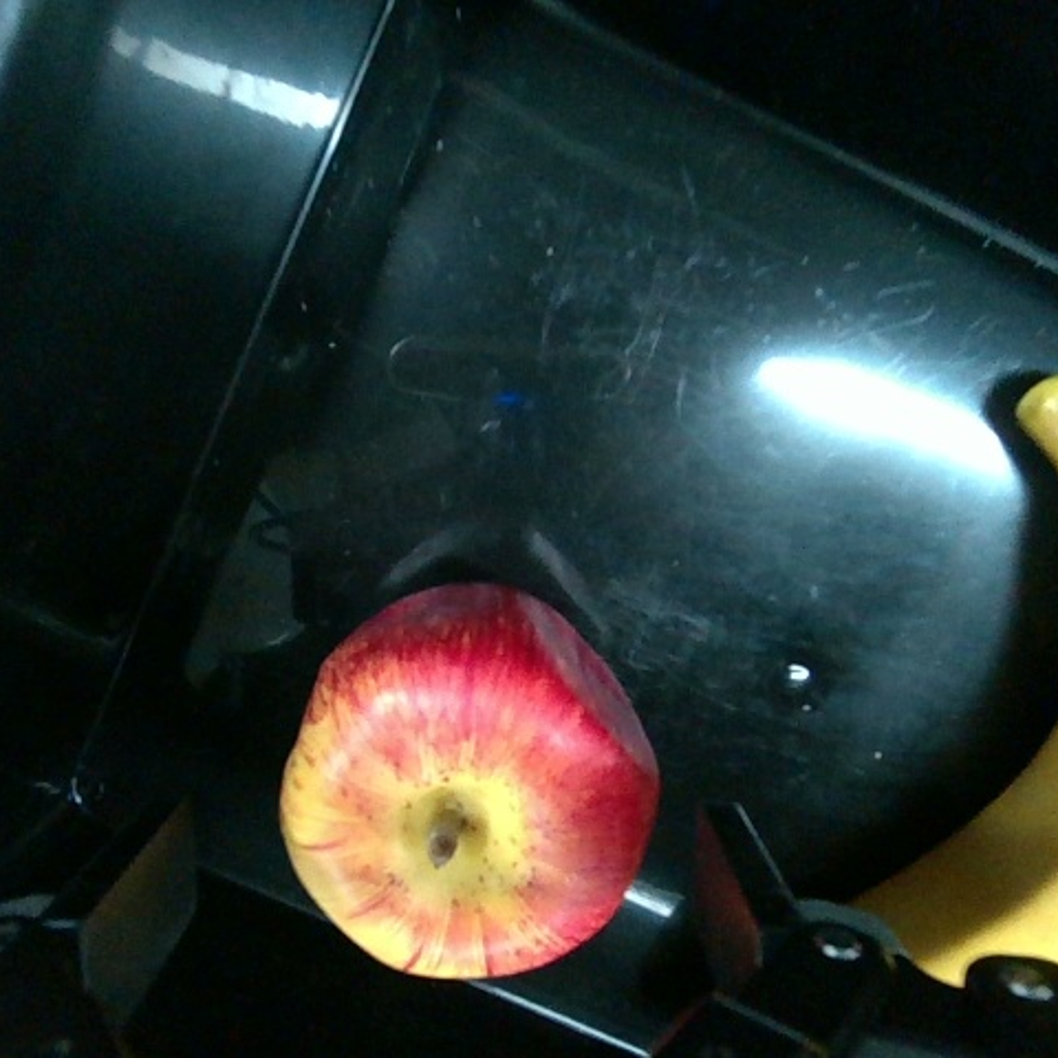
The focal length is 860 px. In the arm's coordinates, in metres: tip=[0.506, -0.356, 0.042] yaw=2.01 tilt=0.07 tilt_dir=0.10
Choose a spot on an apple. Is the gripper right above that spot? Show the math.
Apple: at (470, 783)
Going straight down, the gripper lands at: (445, 861)
Error right in the image ≈ 0.006 m
Error up in the image ≈ 0.025 m
Image right, in the arm's axes = (cos(yaw), sin(yaw)) = (cos(2.01), sin(2.01)) = (-0.425, 0.905)
Image up, in the arm's axes = (-sin(yaw), cos(yaw)) = (-0.905, -0.425)
Move = error right × image right + error up × image up = 0.006 × (-0.425, 0.905) + 0.025 × (-0.905, -0.425) = (-0.025, -0.005) m
New position = tip + move = (0.506, -0.356) + (-0.025, -0.005) = (0.481, -0.361) m
Distance to move = √((-0.025)² + (-0.005)²) = 0.025 m
Lined up (within 0.02 m)? 0.025 ≥ 0.02, so no
